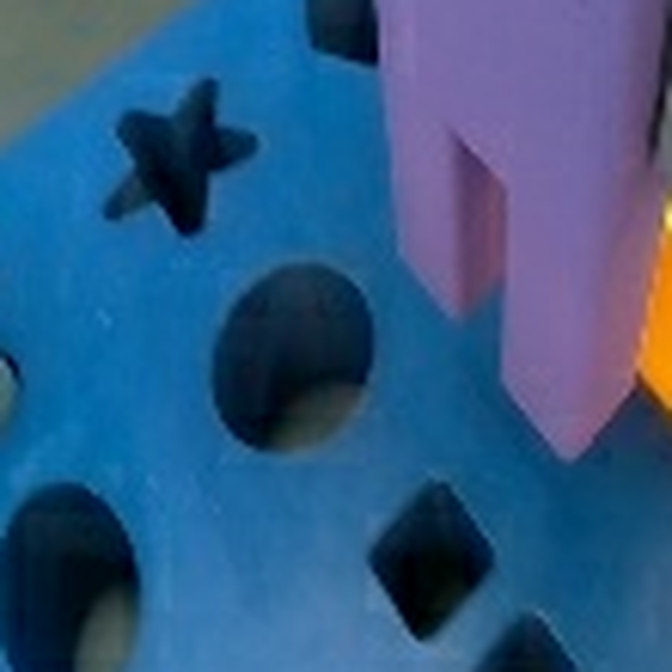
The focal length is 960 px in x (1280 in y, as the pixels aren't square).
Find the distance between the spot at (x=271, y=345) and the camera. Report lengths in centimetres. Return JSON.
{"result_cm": 28}
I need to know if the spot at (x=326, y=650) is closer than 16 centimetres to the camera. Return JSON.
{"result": false}
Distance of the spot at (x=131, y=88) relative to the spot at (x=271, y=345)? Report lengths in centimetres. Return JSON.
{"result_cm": 8}
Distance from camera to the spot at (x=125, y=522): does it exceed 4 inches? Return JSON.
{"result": true}
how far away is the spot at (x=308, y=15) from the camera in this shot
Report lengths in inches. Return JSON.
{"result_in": 12}
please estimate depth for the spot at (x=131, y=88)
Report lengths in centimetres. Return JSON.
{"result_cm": 30}
